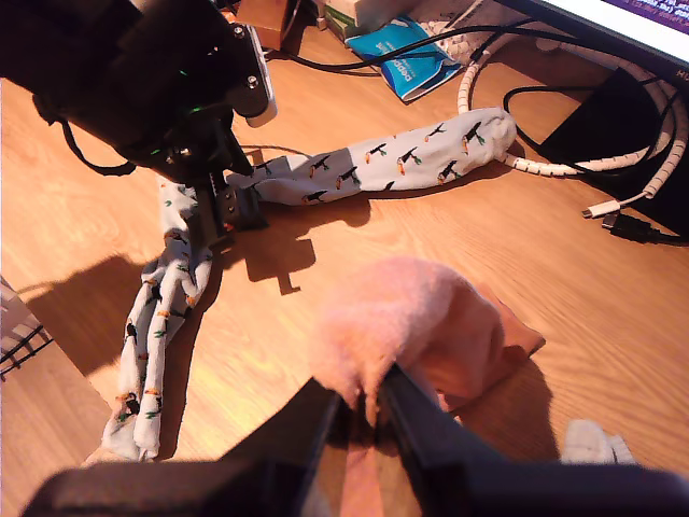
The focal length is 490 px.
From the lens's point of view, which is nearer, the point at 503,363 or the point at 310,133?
the point at 503,363

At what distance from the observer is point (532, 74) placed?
551 mm

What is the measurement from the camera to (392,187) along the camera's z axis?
18.49 inches

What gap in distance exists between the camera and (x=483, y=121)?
1.461 ft

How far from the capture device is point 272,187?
47.2 cm

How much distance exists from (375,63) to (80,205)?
360 mm

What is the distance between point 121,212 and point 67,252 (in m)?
0.065

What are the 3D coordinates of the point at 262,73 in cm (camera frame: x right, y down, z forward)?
(-5.9, -12.2, 32.0)

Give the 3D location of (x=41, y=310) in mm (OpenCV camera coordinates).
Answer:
(-295, 47, 465)

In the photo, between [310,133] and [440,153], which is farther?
[310,133]

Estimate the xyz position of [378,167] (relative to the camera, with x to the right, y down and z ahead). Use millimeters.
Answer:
(26, -92, 477)

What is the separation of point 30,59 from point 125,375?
235mm

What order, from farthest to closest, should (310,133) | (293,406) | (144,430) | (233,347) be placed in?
(310,133), (233,347), (144,430), (293,406)

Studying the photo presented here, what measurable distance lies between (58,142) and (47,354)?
915 mm

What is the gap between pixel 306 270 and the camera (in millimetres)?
458

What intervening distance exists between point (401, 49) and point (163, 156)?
0.322 metres

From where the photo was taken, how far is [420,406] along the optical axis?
3.77 inches

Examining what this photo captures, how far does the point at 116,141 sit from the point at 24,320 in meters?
1.207

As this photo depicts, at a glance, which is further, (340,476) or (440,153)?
(440,153)

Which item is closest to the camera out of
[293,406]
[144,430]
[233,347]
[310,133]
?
[293,406]

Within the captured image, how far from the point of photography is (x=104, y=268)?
48.1cm

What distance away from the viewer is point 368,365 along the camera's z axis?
0.350 feet

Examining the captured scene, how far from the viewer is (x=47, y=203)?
0.533m
